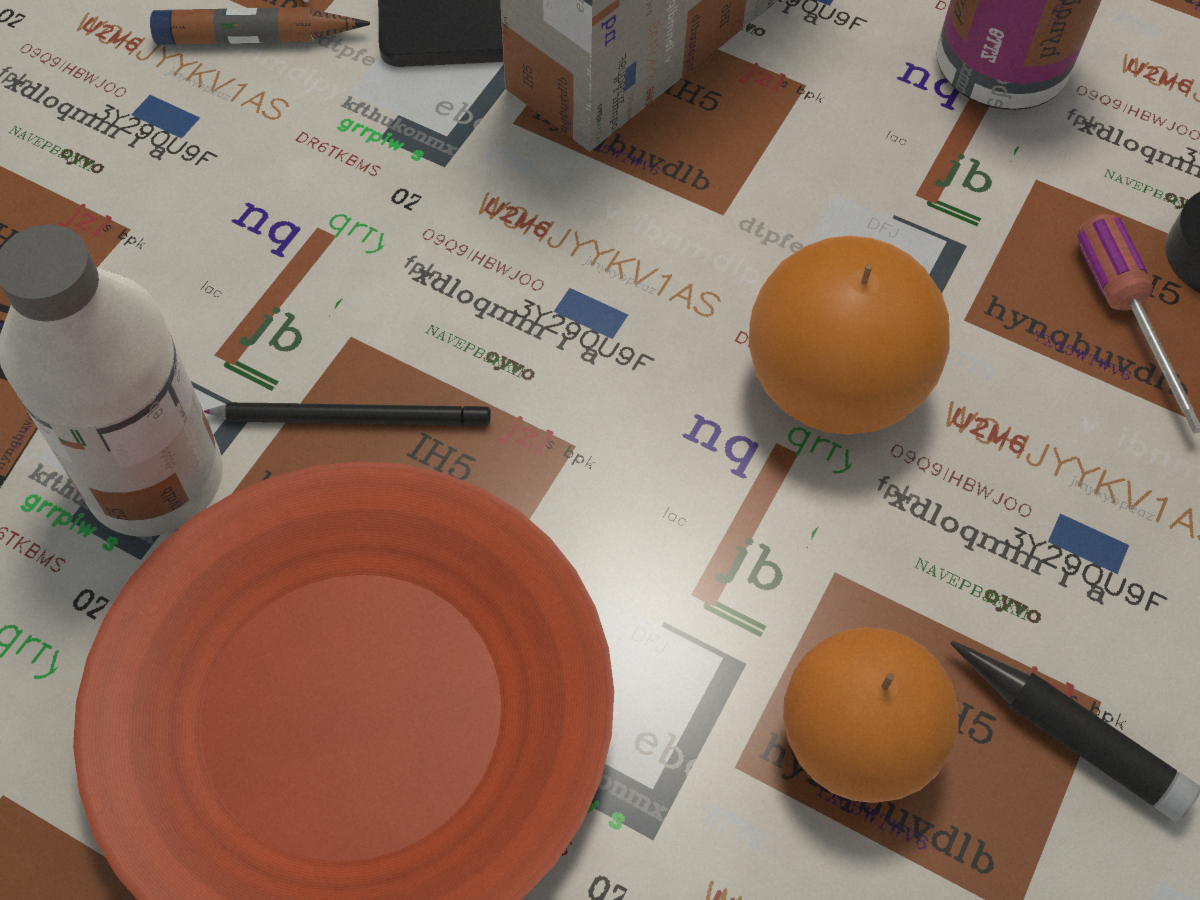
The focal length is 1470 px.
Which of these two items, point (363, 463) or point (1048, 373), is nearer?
point (363, 463)

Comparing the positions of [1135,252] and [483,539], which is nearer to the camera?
[483,539]

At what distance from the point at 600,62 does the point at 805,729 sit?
0.311 meters

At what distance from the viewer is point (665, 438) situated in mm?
623

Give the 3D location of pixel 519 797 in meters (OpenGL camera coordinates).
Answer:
(-0.029, -0.127, -0.536)

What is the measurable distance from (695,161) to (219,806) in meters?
0.362

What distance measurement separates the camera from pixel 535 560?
0.575 meters

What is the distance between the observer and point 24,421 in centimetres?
62.0

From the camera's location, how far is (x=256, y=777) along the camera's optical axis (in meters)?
0.545

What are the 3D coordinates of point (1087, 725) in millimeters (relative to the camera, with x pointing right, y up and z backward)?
(182, -103, -548)

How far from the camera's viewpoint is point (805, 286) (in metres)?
0.577

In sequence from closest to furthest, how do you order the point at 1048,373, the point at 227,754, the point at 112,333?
the point at 112,333 → the point at 227,754 → the point at 1048,373

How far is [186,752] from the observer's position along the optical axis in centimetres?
54.6

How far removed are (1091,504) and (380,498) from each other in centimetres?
29.4

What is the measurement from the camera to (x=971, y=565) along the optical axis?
597 millimetres

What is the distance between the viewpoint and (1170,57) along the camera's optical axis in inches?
28.96

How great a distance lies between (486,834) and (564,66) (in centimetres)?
34.1
